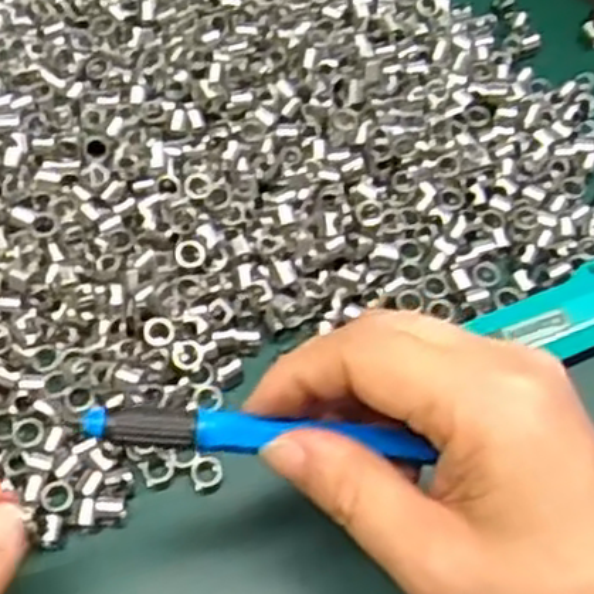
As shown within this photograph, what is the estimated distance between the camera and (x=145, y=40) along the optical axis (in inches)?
16.15

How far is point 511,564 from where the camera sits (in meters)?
0.226

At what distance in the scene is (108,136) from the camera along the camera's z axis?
0.383 meters

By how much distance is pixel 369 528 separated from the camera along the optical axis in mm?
244

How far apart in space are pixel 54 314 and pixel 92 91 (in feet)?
0.306

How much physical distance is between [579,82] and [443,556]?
26.1 cm

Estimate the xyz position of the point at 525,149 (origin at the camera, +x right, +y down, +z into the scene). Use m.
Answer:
(0.094, -0.061, 0.403)

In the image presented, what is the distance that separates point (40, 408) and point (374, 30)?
210 millimetres

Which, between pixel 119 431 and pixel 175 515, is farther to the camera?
pixel 175 515

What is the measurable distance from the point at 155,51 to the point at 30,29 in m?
0.051

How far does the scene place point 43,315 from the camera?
14.18 inches

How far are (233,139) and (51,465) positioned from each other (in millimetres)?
138

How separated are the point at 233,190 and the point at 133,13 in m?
0.100

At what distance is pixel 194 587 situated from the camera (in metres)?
0.327

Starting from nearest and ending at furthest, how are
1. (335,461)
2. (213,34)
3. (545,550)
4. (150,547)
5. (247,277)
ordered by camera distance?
(545,550) < (335,461) < (150,547) < (247,277) < (213,34)

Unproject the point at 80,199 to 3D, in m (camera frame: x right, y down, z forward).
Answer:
(-0.082, -0.037, 0.378)

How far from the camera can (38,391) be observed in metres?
0.349

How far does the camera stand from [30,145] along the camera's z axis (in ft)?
1.258

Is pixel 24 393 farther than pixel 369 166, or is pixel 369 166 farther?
pixel 369 166

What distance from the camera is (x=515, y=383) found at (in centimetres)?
23.0

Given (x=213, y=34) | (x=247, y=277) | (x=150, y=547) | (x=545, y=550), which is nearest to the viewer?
(x=545, y=550)

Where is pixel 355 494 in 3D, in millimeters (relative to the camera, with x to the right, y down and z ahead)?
(14, 48, 247)

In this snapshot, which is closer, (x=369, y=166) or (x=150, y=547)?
(x=150, y=547)
